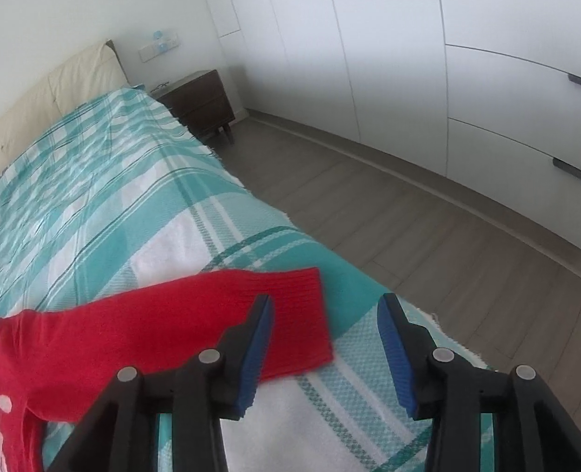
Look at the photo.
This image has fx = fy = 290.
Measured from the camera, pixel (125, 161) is 18 inches away.
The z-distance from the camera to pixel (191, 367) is 3 inches.
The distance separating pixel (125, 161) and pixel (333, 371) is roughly 20 inches.
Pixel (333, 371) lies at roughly 6 inches from the camera.
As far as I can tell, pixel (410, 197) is 35 inches from the camera.
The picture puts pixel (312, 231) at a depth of 37 inches.
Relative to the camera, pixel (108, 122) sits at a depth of 38 inches.
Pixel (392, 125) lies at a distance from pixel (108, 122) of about 45 inches.
